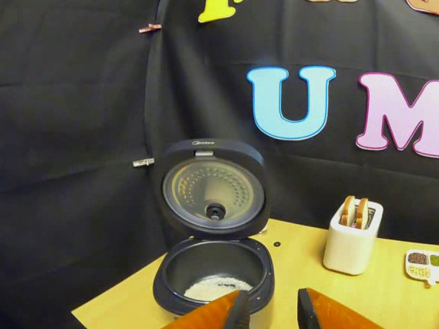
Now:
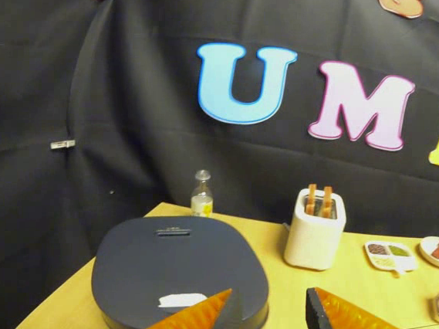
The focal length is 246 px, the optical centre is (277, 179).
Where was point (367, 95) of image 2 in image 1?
[410, 103]
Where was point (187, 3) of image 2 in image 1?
[227, 30]
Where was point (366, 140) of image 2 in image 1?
[414, 149]
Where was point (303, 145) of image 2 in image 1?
[352, 157]
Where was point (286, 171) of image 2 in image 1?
[339, 181]
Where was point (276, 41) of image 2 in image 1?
[314, 59]
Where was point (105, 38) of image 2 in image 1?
[164, 69]
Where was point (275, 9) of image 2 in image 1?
[306, 27]
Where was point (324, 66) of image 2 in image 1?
[363, 78]
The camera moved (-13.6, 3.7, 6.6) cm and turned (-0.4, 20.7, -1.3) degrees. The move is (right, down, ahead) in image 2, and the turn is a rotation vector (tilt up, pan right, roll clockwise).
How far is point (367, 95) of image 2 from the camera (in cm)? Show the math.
In image 1: (410, 103)
Lens distortion: too large to triangulate
Depth ≈ 77.5 cm
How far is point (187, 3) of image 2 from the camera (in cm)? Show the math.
In image 1: (227, 30)
Lens distortion: too large to triangulate
Depth ≈ 64.9 cm
